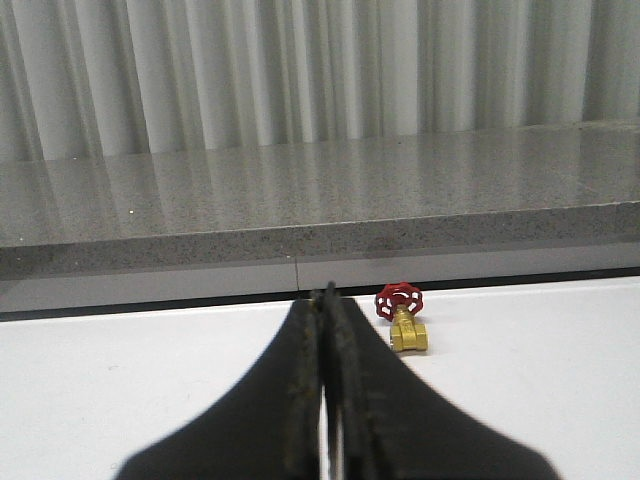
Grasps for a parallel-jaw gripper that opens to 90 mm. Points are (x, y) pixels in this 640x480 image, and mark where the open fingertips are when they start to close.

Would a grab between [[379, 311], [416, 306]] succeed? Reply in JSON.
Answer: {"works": false, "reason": "too_narrow"}

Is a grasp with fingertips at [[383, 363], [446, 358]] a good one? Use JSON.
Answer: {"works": false, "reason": "misses"}

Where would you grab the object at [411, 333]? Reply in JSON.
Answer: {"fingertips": [[376, 327], [429, 321]]}

